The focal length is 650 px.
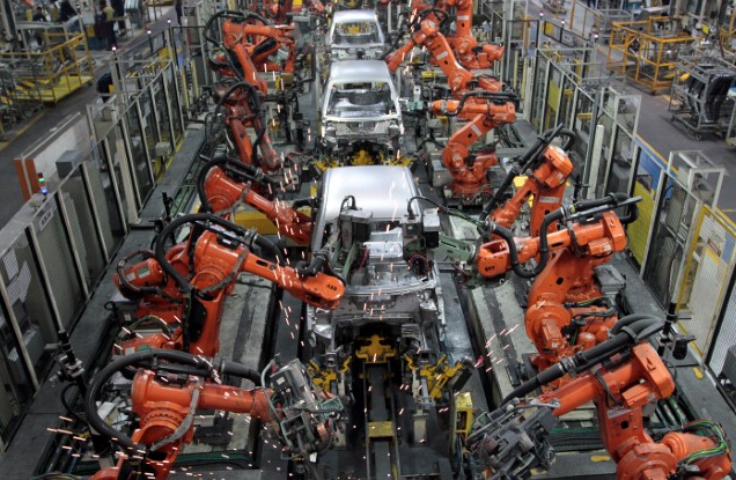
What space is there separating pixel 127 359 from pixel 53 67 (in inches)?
575

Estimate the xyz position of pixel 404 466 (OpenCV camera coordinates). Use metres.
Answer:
(0.32, 1.95, 5.65)

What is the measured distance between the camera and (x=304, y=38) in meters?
15.0

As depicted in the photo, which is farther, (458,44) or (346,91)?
(458,44)

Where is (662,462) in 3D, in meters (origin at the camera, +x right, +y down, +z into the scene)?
(1.94, 1.46, 4.28)

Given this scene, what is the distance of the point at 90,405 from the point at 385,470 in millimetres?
2373

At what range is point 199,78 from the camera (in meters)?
14.5

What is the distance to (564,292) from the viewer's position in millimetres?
5917

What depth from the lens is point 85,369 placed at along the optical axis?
6.49m

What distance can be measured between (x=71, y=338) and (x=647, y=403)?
557cm

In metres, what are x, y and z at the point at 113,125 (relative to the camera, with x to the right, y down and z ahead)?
(-3.27, -1.48, 8.50)

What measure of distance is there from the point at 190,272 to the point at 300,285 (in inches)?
45.6

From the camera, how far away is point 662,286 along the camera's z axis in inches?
280

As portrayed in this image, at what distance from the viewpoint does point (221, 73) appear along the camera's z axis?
1259 cm

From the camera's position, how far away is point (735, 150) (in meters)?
12.8

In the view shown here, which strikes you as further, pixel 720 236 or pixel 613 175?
pixel 613 175

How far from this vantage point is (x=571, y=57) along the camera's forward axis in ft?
37.9

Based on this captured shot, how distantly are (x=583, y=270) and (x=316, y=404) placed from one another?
113 inches

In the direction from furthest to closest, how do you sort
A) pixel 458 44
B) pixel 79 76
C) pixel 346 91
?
pixel 79 76, pixel 458 44, pixel 346 91

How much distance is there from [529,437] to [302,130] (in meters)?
8.55

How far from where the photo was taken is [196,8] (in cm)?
1466

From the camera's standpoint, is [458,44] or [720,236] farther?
[458,44]

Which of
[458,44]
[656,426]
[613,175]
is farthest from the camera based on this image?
[458,44]
